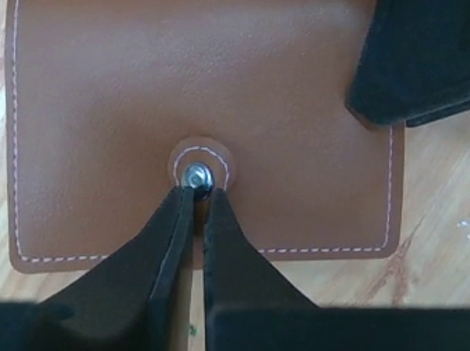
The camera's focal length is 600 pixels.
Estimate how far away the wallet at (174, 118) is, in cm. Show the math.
True span ~ 9.1 cm
Edges: (7, 121), (355, 115)
Apparent span = sqrt((355 - 7)**2 + (121 - 115)**2) = 348 px
Distance from the camera = focal length * true span / apparent span = 600 * 9.1 / 348 = 15.7 cm
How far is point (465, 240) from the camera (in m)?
0.188
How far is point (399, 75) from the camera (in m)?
0.143
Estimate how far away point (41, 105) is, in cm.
15.5
